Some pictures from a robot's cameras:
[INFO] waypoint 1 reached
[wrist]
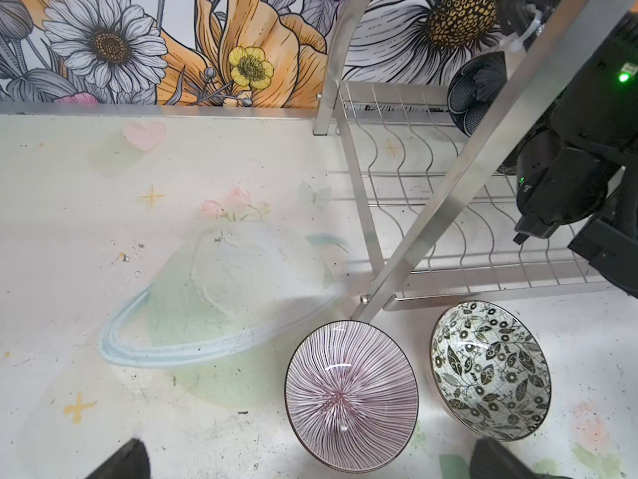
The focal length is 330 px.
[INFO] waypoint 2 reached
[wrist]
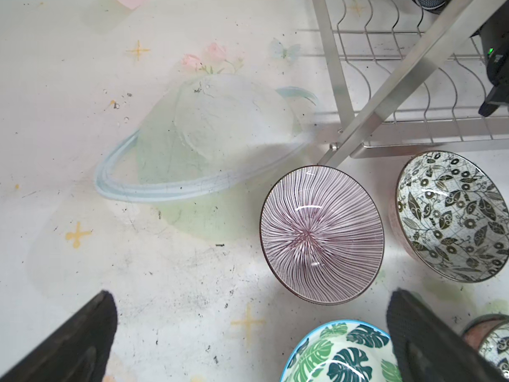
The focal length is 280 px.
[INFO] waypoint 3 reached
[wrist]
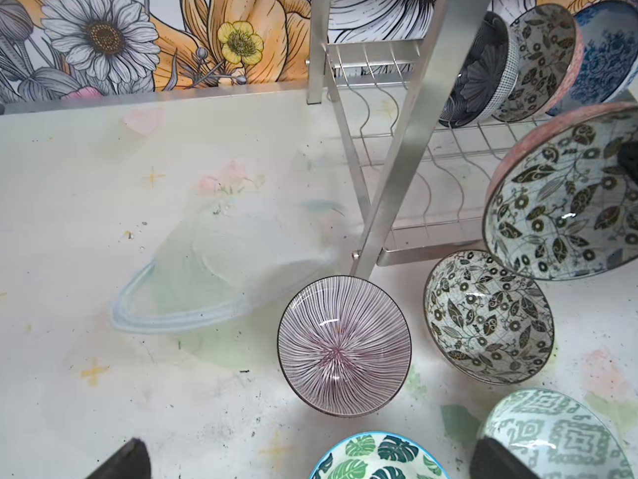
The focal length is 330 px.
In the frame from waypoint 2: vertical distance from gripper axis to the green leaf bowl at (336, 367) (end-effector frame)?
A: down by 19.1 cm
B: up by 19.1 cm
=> A: down by 19.1 cm
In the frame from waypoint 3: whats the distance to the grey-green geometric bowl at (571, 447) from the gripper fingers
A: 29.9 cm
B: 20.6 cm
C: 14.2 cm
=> A: 29.9 cm
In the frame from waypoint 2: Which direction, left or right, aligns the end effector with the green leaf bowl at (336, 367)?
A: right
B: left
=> A: right
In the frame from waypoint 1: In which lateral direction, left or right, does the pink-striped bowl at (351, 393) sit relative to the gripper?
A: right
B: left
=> A: right
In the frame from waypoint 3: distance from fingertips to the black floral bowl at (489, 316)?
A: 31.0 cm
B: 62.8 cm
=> A: 31.0 cm
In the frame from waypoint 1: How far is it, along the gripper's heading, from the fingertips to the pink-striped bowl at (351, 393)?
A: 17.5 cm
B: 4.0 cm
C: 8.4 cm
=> A: 17.5 cm
